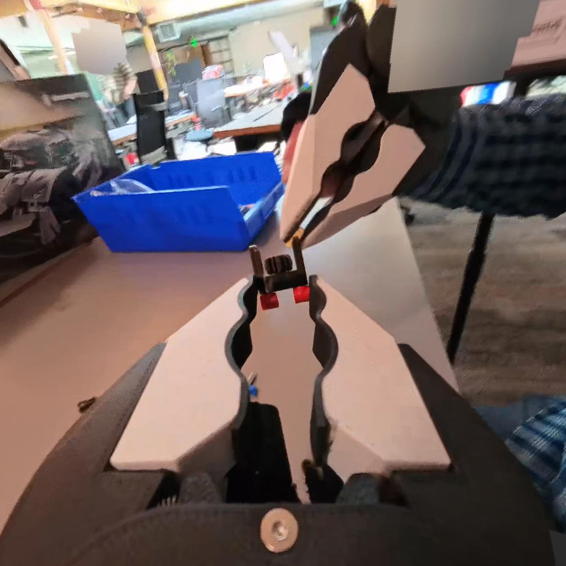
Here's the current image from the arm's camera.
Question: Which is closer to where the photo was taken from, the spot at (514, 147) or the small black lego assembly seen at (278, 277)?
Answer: The small black lego assembly seen at (278, 277) is closest.

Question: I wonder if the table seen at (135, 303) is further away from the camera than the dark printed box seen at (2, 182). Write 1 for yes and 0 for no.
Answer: 0

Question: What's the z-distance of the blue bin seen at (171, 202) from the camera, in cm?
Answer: Roughly 47 centimeters.

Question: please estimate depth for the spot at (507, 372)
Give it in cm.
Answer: The spot at (507, 372) sits about 111 centimeters away.

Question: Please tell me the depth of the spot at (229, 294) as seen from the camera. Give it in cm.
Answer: 12 centimeters from the camera.

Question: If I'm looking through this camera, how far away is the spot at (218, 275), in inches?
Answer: Estimated at 18 inches.

